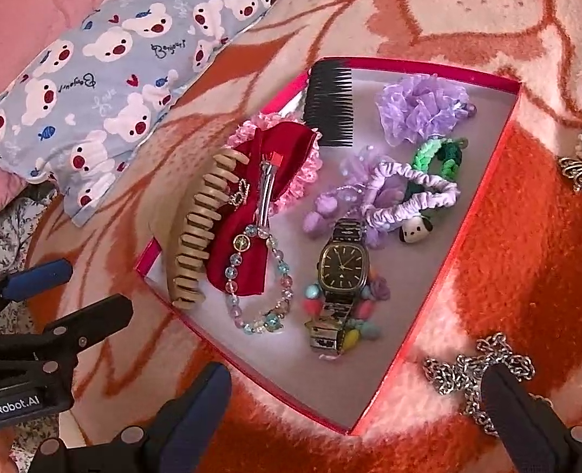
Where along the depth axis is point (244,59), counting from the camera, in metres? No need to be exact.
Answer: 0.47 m.
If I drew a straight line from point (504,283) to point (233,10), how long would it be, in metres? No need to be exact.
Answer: 0.58 m.
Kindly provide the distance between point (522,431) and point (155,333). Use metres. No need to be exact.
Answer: 0.25 m.
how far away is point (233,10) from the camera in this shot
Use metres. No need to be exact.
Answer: 0.48 m.
